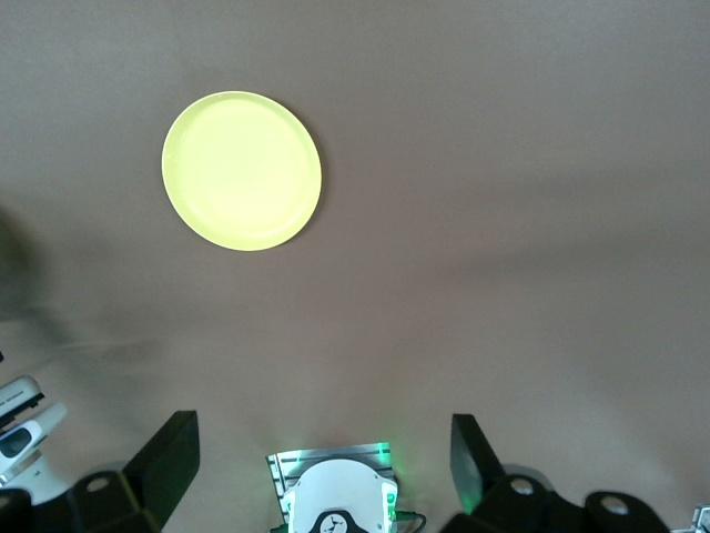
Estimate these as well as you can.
Question: Ignoring left-right and up-down, how far ahead of the fingers along the approach axis is the yellow plate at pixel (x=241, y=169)? Round it. Reply in plain English.
Answer: Roughly 14 inches.

Question: Gripper needs to go left or right to reach the yellow plate? Reply in plain English.
Answer: The yellow plate? left.

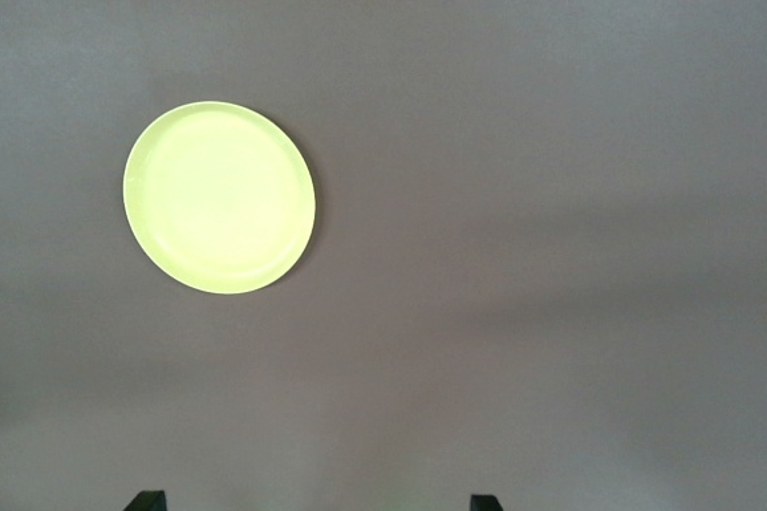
Question: Ignoring left-right and up-down, how far ahead of the fingers along the approach axis is the yellow plate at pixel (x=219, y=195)? Round it. Reply in plain English.
Answer: Roughly 14 inches.

Question: Gripper needs to go left or right to reach the yellow plate? Reply in plain English.
Answer: The yellow plate? left.

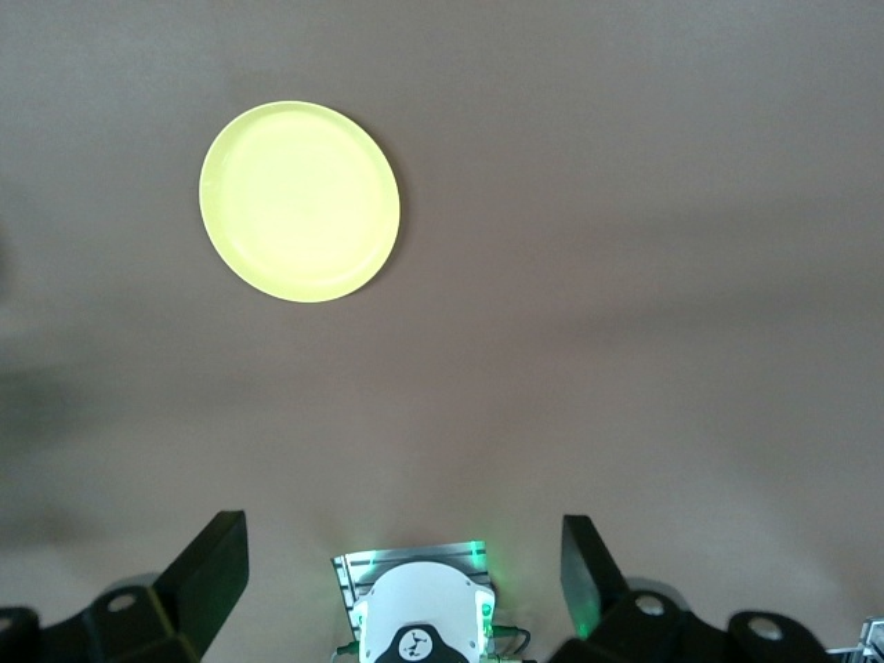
Question: Ignoring left-right and up-down, how far ahead of the fingers along the approach axis is the yellow plate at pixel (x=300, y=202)? Round it. Reply in plain English.
Answer: Roughly 14 inches.

Question: Gripper needs to go left or right to reach the yellow plate? Reply in plain English.
Answer: The yellow plate? left.

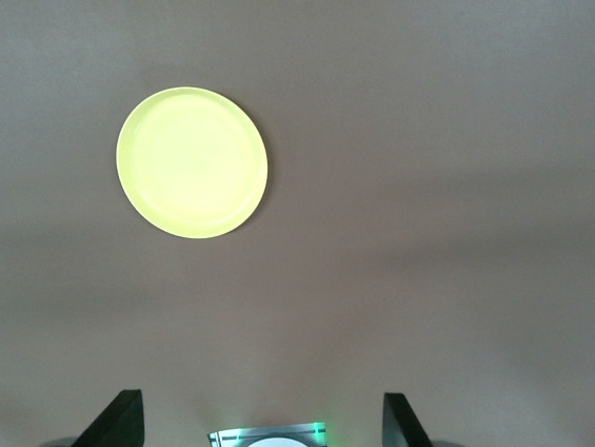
Question: Ignoring left-right and up-down, how far ahead of the fingers along the approach axis is the yellow plate at pixel (x=192, y=162)? Round it. Reply in plain English.
Answer: Roughly 14 inches.

Question: Gripper needs to go left or right to reach the yellow plate at pixel (x=192, y=162)? Reply in plain English.
Answer: The yellow plate at pixel (x=192, y=162)? left.

